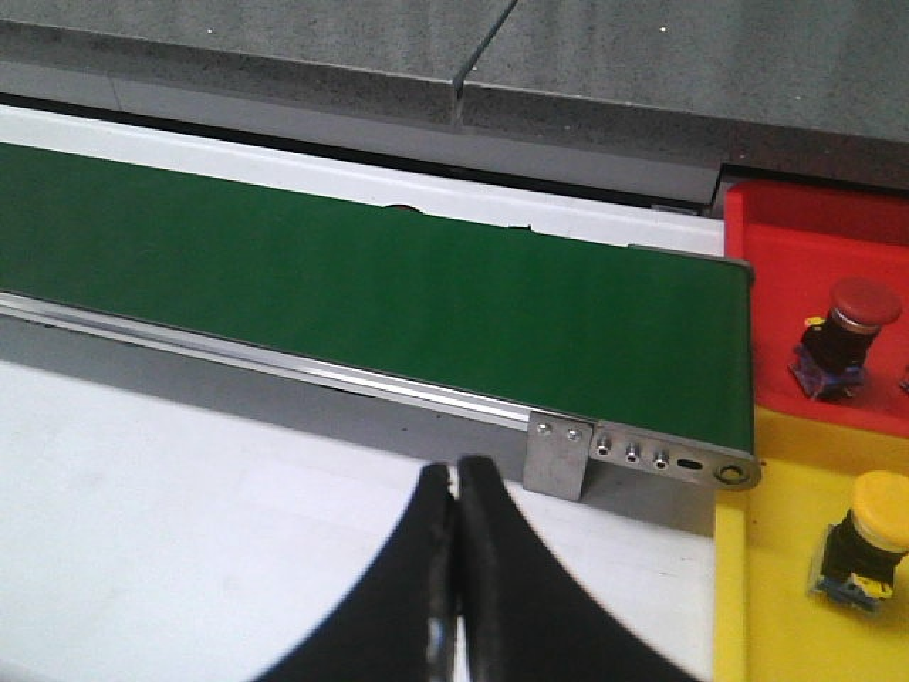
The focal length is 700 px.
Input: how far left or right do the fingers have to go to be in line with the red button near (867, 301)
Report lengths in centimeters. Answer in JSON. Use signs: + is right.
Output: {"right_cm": 23.3}
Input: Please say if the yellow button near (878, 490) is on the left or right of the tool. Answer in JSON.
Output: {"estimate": "right"}
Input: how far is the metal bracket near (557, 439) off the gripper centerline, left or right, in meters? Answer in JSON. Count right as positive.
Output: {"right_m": 0.051}
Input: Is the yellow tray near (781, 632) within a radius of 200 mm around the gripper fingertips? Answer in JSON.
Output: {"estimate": false}
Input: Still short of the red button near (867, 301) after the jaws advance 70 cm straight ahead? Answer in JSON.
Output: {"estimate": false}
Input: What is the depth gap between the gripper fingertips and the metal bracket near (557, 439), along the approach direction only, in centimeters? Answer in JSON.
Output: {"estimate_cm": 22.2}
